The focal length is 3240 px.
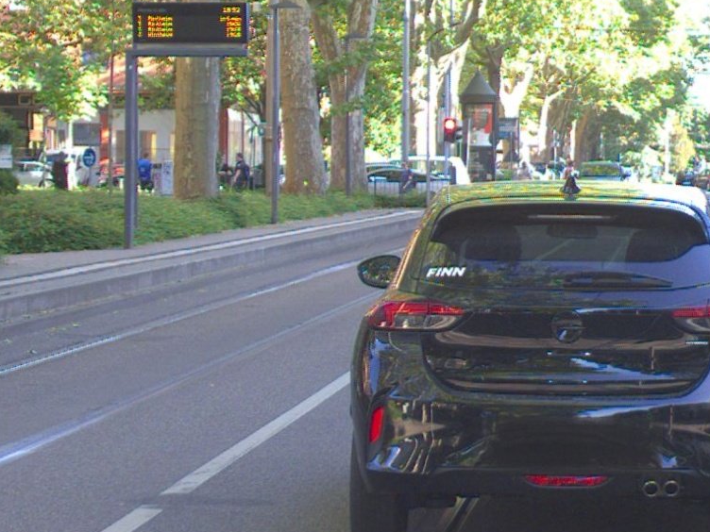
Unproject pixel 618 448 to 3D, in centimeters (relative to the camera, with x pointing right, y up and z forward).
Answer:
(96, -66, 1173)

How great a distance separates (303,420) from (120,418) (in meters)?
1.22

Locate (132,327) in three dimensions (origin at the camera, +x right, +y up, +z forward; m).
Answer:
(-2.00, -0.55, 29.26)

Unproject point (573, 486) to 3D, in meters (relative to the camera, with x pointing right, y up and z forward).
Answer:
(0.79, -0.79, 11.68)

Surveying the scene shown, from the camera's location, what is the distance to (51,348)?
85.0ft

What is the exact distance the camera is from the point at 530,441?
1169 cm

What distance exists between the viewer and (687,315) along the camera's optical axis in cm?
1179

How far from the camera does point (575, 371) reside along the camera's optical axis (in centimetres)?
1164

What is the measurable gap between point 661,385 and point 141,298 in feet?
68.4

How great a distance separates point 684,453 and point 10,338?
1500cm

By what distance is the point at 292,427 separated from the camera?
59.6 feet

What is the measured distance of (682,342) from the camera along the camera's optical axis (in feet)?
38.8

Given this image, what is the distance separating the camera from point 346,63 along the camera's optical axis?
7982 cm

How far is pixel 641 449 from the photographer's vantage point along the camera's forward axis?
38.4 ft

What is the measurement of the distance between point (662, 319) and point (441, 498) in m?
1.03

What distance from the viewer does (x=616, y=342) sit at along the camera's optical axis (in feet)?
38.6
